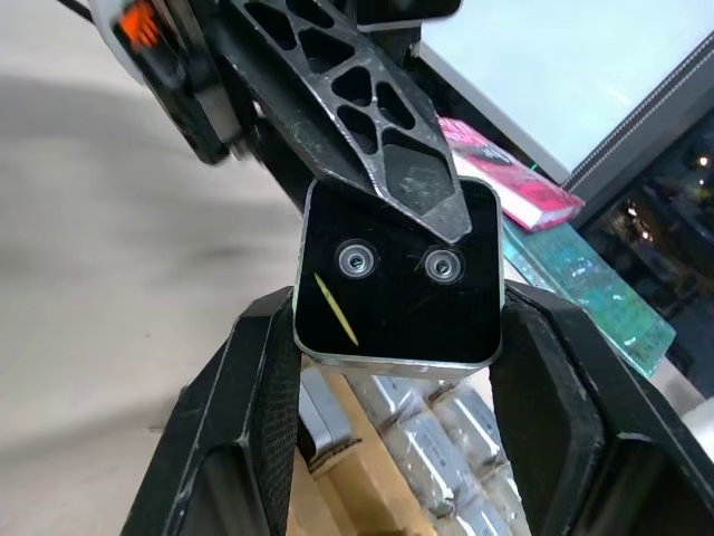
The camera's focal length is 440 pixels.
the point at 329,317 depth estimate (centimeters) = 9.1
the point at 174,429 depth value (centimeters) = 6.2
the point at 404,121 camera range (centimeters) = 9.2
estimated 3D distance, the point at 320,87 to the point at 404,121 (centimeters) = 1.9
